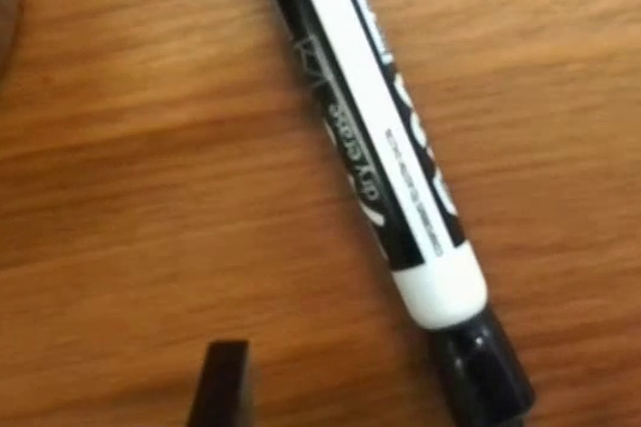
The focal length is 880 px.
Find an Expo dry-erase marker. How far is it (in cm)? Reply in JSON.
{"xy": [392, 158], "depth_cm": 17.2}
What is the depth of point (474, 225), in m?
0.193
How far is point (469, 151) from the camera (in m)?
0.191
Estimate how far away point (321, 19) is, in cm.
16.8
